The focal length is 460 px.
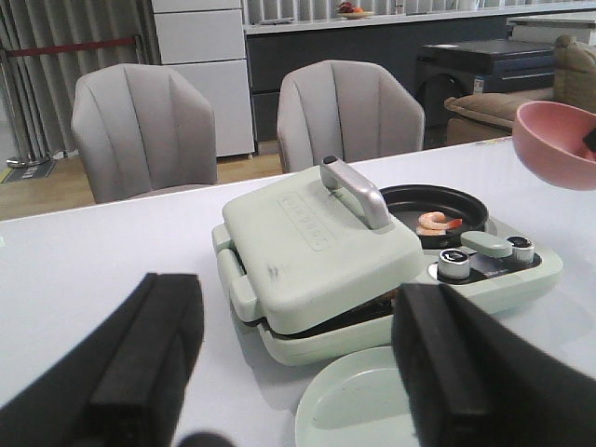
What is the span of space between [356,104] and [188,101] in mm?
627

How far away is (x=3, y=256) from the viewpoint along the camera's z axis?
71.9 cm

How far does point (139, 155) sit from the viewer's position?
5.602 feet

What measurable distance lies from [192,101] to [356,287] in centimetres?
141.7

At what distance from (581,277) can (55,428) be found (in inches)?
25.76

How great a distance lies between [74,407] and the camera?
66 millimetres

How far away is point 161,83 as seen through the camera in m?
1.698

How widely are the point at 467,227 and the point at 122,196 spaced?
1.387 meters

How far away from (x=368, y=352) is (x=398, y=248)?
0.107 metres

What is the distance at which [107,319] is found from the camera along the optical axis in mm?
89

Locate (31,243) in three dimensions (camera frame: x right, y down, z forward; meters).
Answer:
(-0.438, 0.067, 0.754)

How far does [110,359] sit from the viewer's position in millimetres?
77

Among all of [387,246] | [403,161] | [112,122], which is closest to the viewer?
[387,246]

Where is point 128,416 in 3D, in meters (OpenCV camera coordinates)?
(-0.026, 0.033, 0.071)

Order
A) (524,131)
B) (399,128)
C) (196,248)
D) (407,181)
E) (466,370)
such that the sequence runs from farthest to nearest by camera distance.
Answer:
(399,128)
(407,181)
(196,248)
(524,131)
(466,370)

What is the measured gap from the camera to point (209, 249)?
0.704m

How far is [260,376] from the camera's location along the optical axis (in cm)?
45.6

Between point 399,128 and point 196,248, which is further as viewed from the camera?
point 399,128

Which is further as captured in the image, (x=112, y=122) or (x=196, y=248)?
(x=112, y=122)

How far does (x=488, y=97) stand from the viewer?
1850 millimetres

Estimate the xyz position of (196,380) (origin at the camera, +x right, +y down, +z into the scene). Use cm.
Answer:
(-10.2, 17.6, 45.6)

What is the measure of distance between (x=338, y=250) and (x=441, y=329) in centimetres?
35.6

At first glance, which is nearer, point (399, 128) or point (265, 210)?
point (265, 210)
